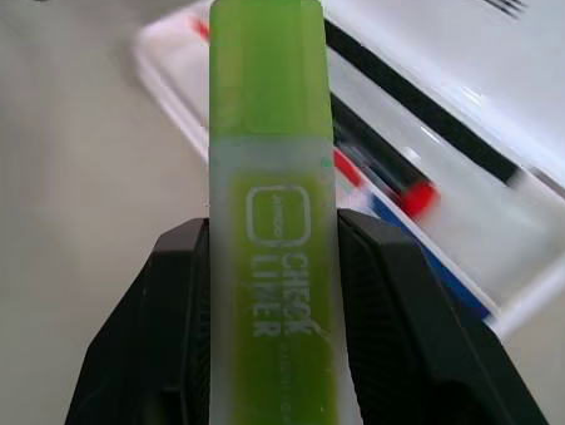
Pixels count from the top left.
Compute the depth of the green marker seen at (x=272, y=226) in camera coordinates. 89mm.
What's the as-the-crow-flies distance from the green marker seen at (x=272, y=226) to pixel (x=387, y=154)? 156mm.
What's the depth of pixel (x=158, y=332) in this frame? 63mm.
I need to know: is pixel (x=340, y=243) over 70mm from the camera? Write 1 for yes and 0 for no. 1
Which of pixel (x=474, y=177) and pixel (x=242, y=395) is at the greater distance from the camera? Pixel (x=474, y=177).
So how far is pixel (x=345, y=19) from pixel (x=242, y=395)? 222mm.
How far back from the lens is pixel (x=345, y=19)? 258mm.
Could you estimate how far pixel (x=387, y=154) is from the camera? 234mm.
